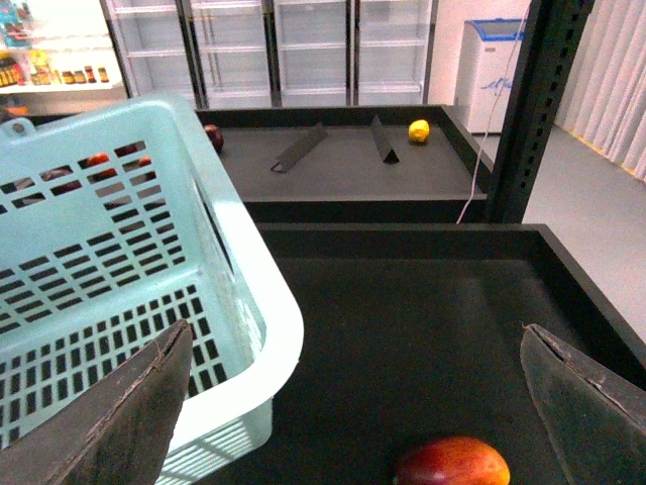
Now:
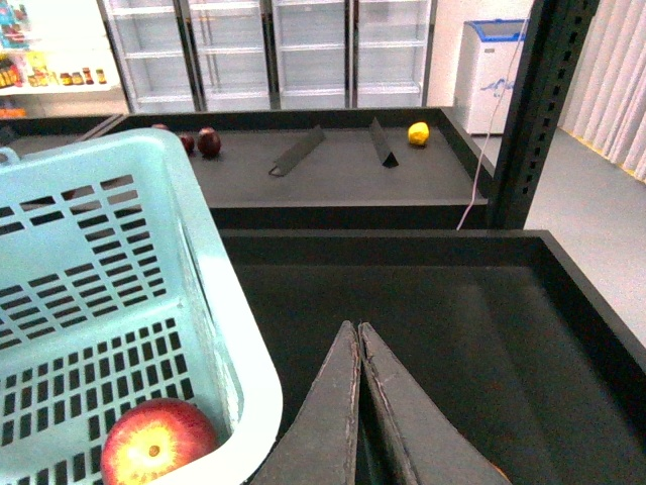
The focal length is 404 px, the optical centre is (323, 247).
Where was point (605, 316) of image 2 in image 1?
[600, 306]
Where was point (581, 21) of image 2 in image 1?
[578, 19]
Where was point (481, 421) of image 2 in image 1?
[480, 407]
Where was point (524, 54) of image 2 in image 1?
[522, 51]
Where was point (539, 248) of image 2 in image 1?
[537, 241]
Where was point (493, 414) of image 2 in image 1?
[490, 400]
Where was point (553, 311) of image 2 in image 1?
[550, 303]
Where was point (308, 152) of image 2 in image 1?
[310, 148]
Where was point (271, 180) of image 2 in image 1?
[273, 176]
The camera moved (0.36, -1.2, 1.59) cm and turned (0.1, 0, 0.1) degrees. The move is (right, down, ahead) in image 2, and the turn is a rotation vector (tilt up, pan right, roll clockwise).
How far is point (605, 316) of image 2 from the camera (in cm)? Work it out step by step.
Same point in image 1: (600, 306)
Lens distortion: small
Corrected for the turn = (600, 306) rotated by (-0.1, 0, -0.1) degrees = (600, 306)
Parallax in y = 306 - 316 = -10 px
Pixels from centre = 306 - 247 = 59 px
Depth = (focal length * move down - pixels from centre * move ahead) / parallax = (404 * (-1.2) - 59 * 1.59) / (-10) = (-484.8 - 93.81) / (-10) = -578.61 / (-10) = 57.9 cm
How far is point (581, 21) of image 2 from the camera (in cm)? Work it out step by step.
Same point in image 1: (578, 19)
Lens distortion: small
Corrected for the turn = (578, 19) rotated by (-0.1, 0, -0.1) degrees = (577, 19)
Parallax in x = 577 - 581 = -4 px, too small to triangulate
Depth by eye ~ 58.0 cm
